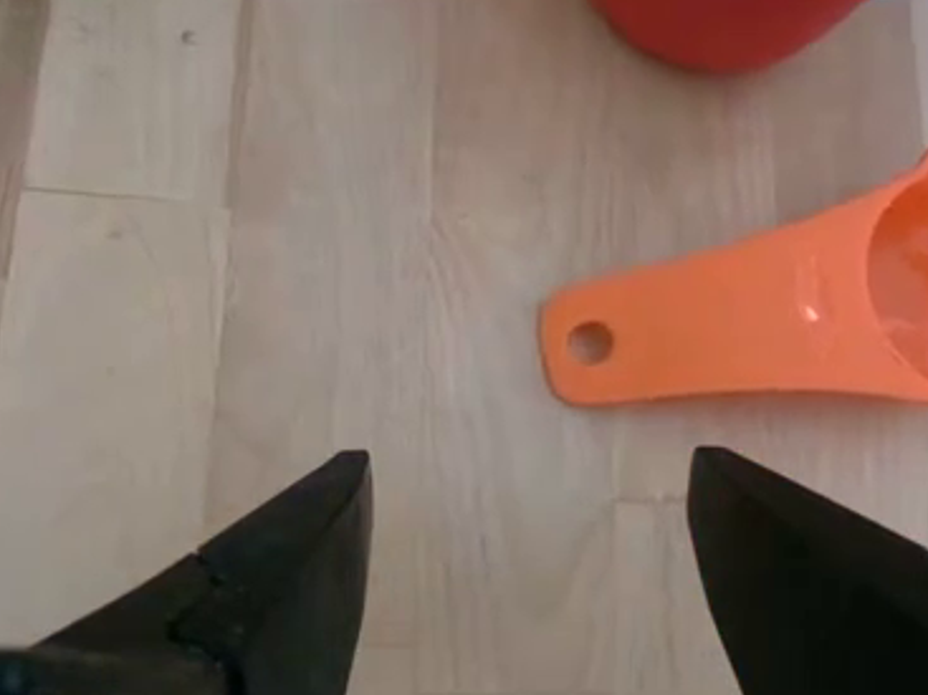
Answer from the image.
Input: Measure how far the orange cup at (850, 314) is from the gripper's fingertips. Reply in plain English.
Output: Looks like 111 mm.
